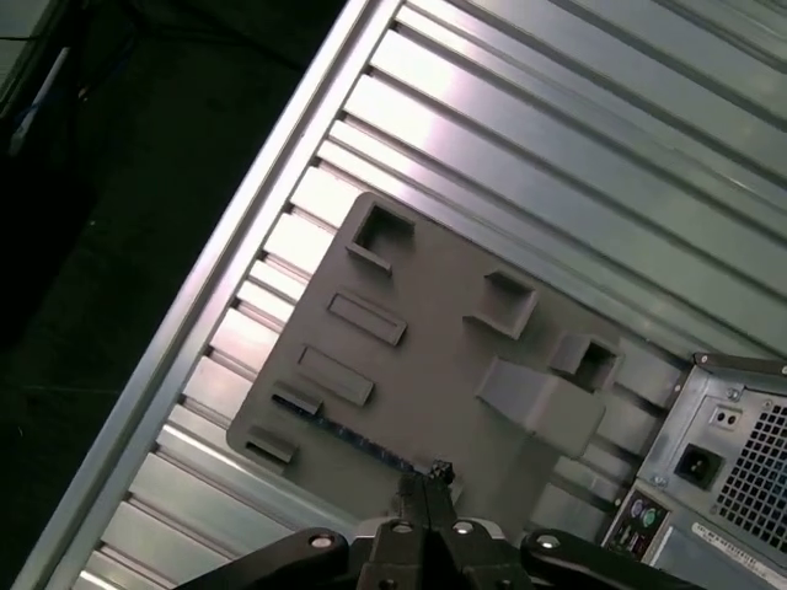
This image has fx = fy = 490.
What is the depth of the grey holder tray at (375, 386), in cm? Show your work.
True size ≈ 21.5 cm
Edges: (294, 313), (557, 458)
Apparent size = √((557 - 294)² + (458 - 313)²) = 300 px
Distance = focal length × true size / apparent size = 490 × 21.5 / 300 = 35.1 cm
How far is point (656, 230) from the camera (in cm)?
36.3
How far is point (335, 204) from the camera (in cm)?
35.9
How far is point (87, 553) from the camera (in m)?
0.345
